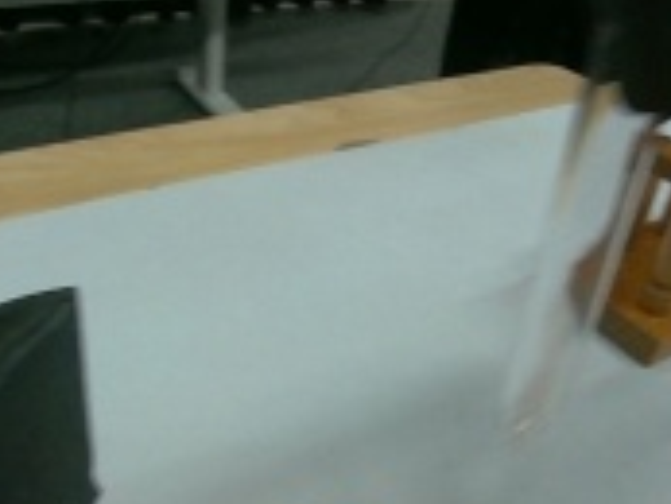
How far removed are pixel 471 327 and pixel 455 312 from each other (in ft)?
0.036

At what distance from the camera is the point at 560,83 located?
668mm

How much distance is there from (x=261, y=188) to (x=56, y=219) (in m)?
0.103

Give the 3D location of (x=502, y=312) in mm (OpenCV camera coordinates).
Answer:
(74, 27, 370)

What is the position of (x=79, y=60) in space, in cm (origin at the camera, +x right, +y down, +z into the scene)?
(-62.0, -46.2, 208.4)

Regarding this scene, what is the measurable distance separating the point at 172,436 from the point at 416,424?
0.088 metres

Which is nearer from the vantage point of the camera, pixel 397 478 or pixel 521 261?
pixel 397 478

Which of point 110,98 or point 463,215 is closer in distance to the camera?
point 463,215

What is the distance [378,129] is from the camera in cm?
55.8

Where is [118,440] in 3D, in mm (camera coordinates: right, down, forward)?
(-74, 64, 284)

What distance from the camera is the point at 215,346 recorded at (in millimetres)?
329

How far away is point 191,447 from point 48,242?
13.8cm

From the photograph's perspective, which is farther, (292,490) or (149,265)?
(149,265)

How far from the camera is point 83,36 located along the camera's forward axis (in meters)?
2.199

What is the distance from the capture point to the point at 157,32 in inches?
89.87

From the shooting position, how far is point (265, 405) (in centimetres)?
30.6

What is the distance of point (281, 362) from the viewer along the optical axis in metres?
0.326

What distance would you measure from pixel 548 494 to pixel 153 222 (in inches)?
8.54

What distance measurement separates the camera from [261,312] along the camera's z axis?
0.351 meters

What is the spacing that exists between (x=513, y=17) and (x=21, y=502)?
1.494m

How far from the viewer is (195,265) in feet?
1.223

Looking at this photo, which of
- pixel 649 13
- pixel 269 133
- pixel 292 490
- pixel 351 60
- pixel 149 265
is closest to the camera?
pixel 649 13

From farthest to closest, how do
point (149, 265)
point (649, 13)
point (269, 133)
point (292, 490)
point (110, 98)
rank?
point (110, 98) > point (269, 133) > point (149, 265) > point (292, 490) > point (649, 13)
